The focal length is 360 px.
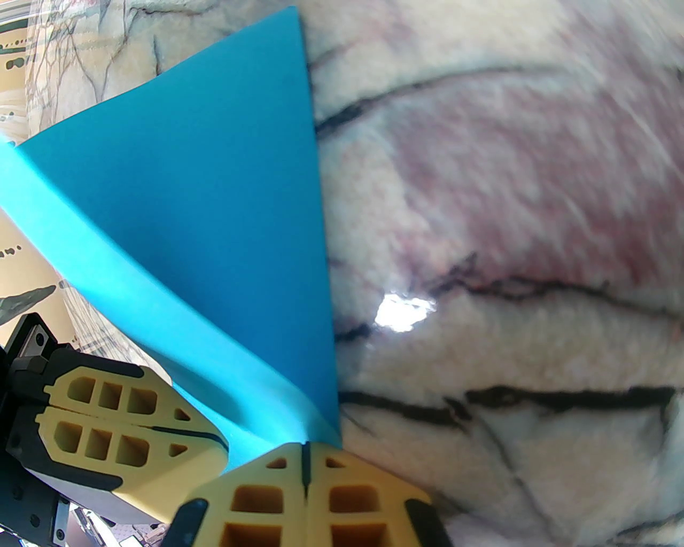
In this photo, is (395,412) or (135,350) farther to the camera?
(135,350)

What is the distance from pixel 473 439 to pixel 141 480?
0.290ft

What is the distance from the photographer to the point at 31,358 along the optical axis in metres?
0.101

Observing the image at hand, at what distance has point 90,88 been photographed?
0.121 meters

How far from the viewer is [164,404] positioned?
0.106m

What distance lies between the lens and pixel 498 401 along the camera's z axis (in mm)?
48

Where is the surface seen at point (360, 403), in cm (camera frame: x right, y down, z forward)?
(1.0, 2.6, 7.1)

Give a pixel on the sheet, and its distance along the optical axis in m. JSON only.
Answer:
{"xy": [215, 212], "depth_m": 0.053}

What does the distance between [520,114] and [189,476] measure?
11.9cm

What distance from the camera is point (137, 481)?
82mm

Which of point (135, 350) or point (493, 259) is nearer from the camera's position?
point (493, 259)

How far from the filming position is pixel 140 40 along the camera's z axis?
81 mm

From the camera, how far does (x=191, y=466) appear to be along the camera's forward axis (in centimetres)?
9.4

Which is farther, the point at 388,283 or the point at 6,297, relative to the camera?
the point at 6,297

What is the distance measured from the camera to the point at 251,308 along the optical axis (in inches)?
2.28

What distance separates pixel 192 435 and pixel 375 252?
84mm

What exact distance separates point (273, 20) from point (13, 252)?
70.5 cm

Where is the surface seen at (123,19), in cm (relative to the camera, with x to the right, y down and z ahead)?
(-6.5, -8.9, 8.5)
